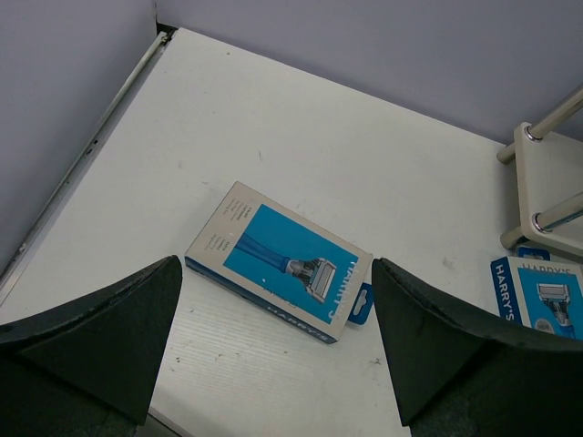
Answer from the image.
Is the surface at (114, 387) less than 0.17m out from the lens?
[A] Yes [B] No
[A]

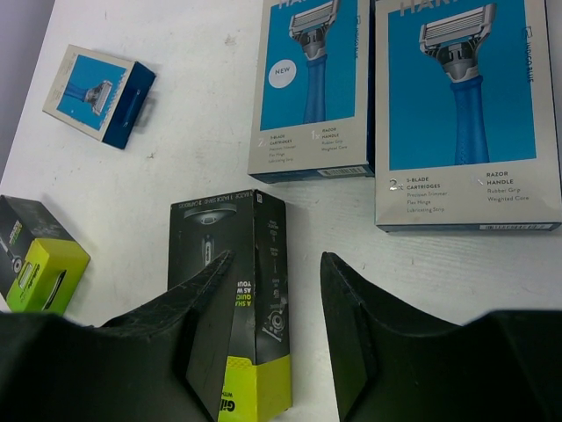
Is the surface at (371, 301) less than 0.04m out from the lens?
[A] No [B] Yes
[A]

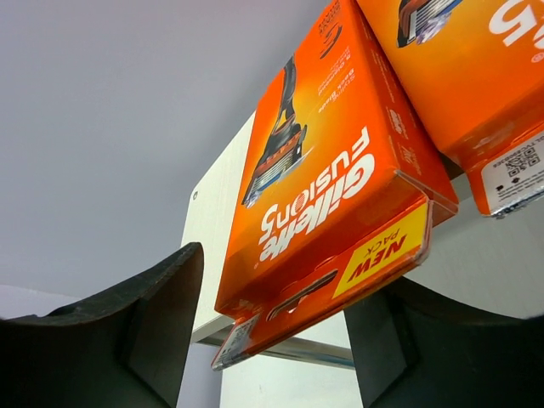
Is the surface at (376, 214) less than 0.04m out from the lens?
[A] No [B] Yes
[A]

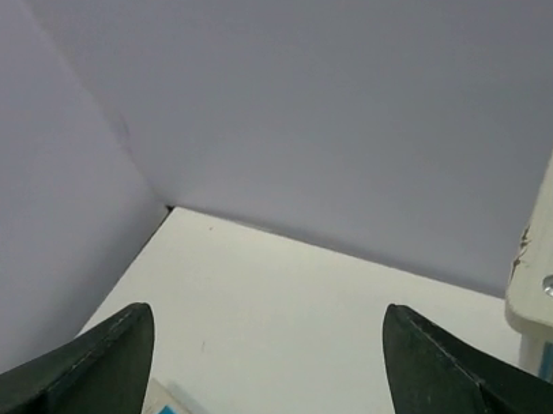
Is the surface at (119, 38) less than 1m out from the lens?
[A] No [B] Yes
[B]

